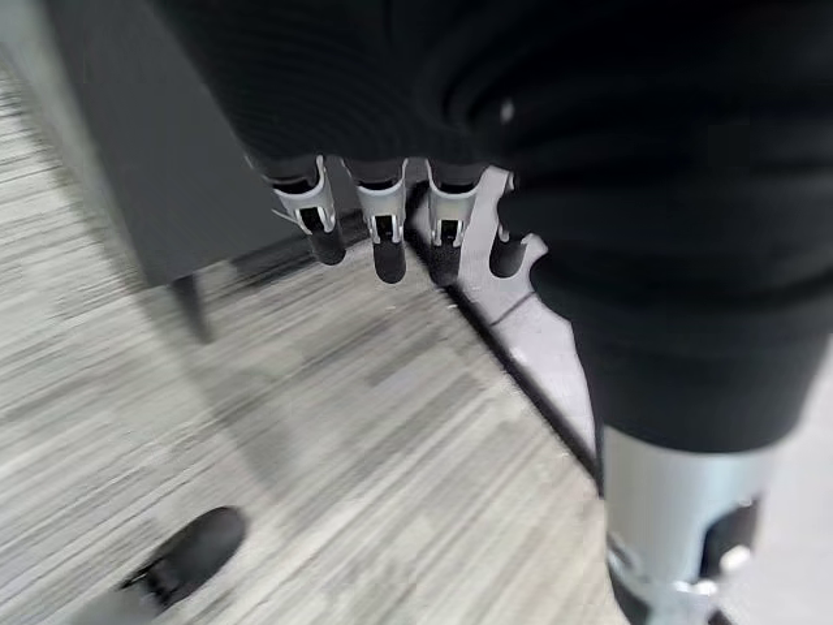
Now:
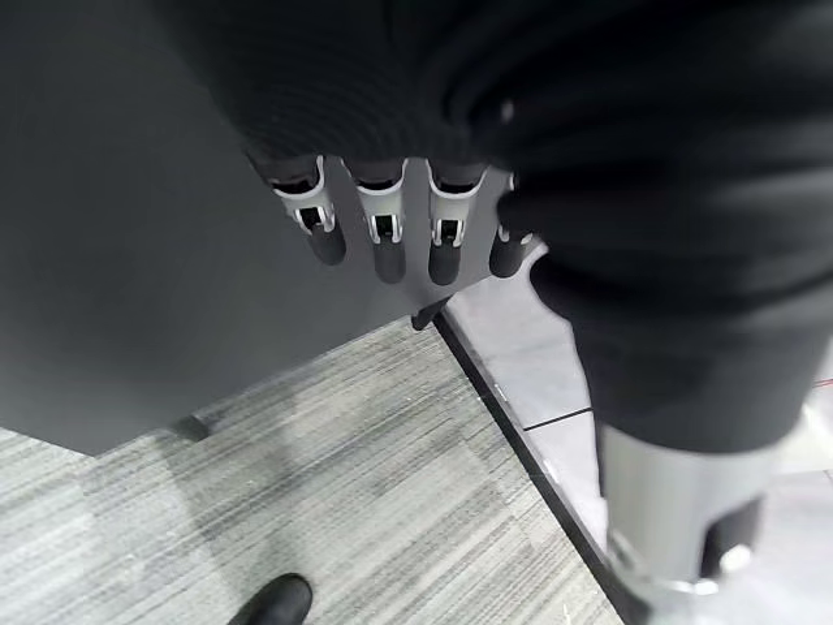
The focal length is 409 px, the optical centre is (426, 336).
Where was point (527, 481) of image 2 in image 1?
[501, 370]
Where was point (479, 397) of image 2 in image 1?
[454, 304]
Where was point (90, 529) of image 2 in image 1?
[113, 422]
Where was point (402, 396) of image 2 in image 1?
[385, 306]
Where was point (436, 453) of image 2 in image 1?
[419, 351]
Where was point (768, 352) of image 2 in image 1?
on the gripper
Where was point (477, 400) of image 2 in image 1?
[452, 307]
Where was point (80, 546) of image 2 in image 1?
[105, 436]
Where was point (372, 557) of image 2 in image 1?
[374, 434]
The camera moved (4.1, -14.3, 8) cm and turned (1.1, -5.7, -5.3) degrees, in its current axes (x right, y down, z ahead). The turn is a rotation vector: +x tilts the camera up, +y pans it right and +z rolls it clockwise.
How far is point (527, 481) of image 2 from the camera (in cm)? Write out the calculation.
Match in image 1: (501, 370)
Lens distortion: small
With the camera's turn undone = (501, 370) rotated by (-1.1, 5.7, 5.3) degrees = (540, 388)
Disparity in y = 388 − 481 = -93 px
Pixels from centre = 388 − 336 = 52 px
Depth = (focal length × move down − pixels from centre × move ahead) ÷ disparity = (409 × (-14.3) − 52 × 8) ÷ (-93) = (-5848.7 − 416) ÷ (-93) = -6264.7 ÷ (-93) = 67.4 cm
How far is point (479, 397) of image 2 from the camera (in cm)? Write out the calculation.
Match in image 1: (454, 304)
Lens distortion: small
With the camera's turn undone = (454, 304) rotated by (-1.1, 5.7, 5.3) degrees = (498, 316)
Disparity in y = 316 − 397 = -81 px
Pixels from centre = 316 − 336 = -20 px
Depth = (focal length × move down − pixels from centre × move ahead) ÷ disparity = (409 × (-14.3) − (-20) × 8) ÷ (-81) = (-5848.7 − (-160)) ÷ (-81) = -5688.7 ÷ (-81) = 70.2 cm
